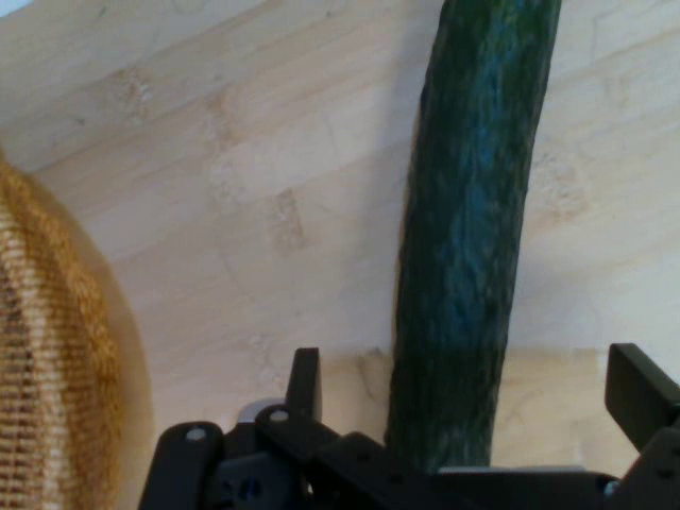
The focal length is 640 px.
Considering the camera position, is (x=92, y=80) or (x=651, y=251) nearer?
(x=651, y=251)

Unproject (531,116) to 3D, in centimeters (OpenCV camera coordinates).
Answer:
(6.1, -4.4, 20.7)

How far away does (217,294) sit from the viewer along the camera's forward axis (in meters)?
0.253

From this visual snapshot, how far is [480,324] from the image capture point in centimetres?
20.2

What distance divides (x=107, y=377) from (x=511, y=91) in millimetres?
159

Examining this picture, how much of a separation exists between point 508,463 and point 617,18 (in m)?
0.164

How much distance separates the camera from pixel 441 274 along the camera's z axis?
20.2 centimetres

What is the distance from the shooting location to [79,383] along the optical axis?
184mm

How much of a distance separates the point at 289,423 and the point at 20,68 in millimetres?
230

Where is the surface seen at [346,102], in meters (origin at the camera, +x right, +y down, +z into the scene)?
(0.002, -0.059, 0.249)

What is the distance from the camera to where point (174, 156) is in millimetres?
261

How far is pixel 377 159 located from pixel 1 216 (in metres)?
0.128

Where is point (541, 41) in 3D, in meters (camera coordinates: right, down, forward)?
(0.064, -0.067, 0.205)

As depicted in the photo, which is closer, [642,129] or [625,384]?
[625,384]

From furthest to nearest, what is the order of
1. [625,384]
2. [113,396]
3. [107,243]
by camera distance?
1. [107,243]
2. [113,396]
3. [625,384]

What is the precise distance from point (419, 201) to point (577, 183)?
0.205ft

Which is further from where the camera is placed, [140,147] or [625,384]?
[140,147]

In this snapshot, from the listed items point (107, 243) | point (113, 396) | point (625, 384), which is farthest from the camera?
point (107, 243)

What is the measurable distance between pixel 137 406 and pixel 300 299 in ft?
0.256

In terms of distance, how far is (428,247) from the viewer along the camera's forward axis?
0.672 ft

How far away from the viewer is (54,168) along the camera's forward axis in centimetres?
27.1

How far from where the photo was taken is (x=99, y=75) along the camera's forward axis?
0.889 feet

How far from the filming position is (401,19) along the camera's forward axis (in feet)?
0.810
